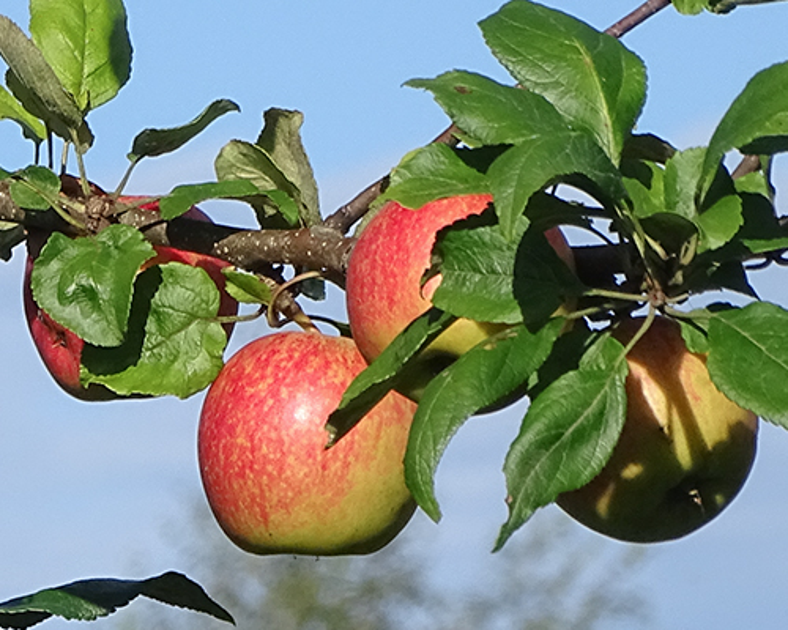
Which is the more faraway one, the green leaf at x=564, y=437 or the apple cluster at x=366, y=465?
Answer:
I'd go with the apple cluster.
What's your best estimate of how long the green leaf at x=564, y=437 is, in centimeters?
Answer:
I'd put the green leaf at x=564, y=437 at 6.7 centimeters.
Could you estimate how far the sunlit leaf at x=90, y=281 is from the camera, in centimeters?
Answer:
It's roughly 74.3 centimeters from the lens.
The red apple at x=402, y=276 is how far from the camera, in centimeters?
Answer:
I'd say 70.0 centimeters.
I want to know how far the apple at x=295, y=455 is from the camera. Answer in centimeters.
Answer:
I'd say 80.7 centimeters.
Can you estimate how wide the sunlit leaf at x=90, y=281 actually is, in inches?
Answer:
About 1.6 inches across.
